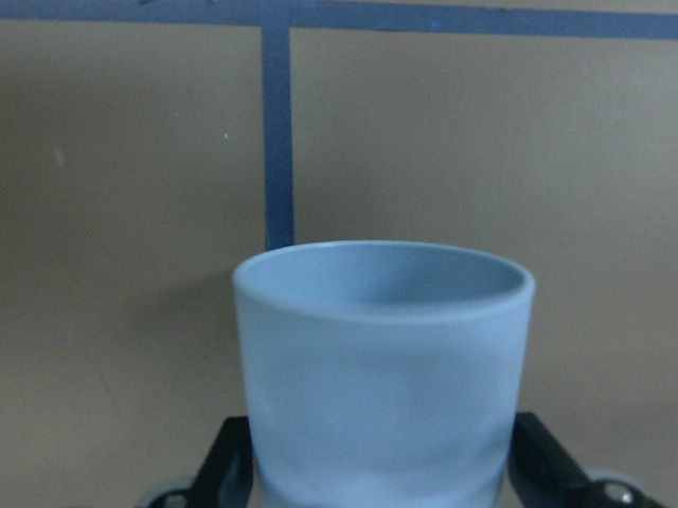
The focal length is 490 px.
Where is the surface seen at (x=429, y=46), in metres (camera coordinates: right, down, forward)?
(0.033, -0.077, 0.180)

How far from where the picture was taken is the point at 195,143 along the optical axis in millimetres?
171

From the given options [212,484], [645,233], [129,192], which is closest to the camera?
[212,484]

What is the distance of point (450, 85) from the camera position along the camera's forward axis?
0.181 metres

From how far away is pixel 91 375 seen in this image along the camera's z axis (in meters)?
0.171

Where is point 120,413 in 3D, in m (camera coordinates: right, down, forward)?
(-0.077, 0.055, 0.172)

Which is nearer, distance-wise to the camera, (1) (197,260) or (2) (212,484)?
(2) (212,484)

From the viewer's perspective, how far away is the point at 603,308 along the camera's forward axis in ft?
0.628

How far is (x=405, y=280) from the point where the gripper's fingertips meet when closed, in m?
0.051

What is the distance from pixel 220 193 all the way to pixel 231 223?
11mm

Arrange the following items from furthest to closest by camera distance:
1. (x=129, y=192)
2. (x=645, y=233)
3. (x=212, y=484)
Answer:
(x=645, y=233)
(x=129, y=192)
(x=212, y=484)

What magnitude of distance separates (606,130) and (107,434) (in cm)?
21.5

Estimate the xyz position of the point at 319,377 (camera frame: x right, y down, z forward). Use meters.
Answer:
(-0.005, 0.027, 0.108)

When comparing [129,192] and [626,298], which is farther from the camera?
[626,298]

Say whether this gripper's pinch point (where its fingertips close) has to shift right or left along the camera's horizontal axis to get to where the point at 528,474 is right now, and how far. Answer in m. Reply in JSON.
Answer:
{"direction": "right", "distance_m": 0.039}

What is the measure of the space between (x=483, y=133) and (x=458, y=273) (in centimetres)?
5.3

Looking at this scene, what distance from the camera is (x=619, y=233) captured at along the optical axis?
0.191m

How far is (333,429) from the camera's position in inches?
4.29

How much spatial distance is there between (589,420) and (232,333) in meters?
0.142

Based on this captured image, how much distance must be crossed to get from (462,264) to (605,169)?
0.226ft

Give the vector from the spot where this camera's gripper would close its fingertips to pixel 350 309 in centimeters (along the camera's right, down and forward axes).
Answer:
(-0.9, -4.0, 0.5)

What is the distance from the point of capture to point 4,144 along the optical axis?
0.539 feet

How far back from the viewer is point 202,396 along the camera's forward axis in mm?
175

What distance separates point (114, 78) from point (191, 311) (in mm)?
84

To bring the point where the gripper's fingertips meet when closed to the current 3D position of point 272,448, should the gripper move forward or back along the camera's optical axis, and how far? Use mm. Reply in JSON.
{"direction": "back", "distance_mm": 42}

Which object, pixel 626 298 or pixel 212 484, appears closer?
pixel 212 484

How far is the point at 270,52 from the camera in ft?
0.568
